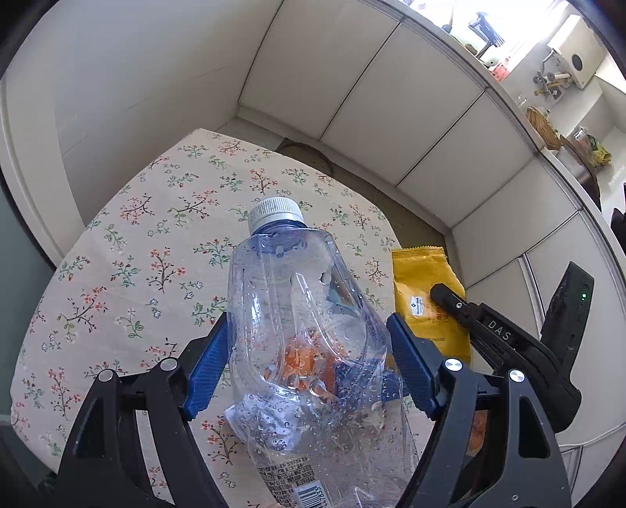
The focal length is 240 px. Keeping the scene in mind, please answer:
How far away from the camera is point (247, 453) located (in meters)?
0.19

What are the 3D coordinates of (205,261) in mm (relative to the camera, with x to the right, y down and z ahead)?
(-138, 7, 290)

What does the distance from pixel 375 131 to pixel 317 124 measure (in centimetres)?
24.0

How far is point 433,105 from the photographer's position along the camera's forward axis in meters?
0.70

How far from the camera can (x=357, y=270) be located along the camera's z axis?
1.309 feet

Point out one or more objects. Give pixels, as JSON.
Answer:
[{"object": "clear plastic water bottle", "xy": [297, 312]}]

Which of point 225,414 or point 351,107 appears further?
point 351,107

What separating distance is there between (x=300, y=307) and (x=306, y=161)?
95.4 cm

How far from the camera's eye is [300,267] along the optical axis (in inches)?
4.06

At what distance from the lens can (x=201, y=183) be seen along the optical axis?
0.34 meters

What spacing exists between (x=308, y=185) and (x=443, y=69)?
2.391 ft

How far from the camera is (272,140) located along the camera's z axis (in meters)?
0.95

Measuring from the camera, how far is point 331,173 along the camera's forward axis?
990mm

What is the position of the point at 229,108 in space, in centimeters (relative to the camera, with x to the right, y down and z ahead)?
(-34.4, -60.3, 81.8)

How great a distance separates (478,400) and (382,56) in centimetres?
94.5

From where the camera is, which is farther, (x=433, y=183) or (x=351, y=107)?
(x=433, y=183)

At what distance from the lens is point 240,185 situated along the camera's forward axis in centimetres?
37.2

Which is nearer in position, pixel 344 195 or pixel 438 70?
pixel 344 195
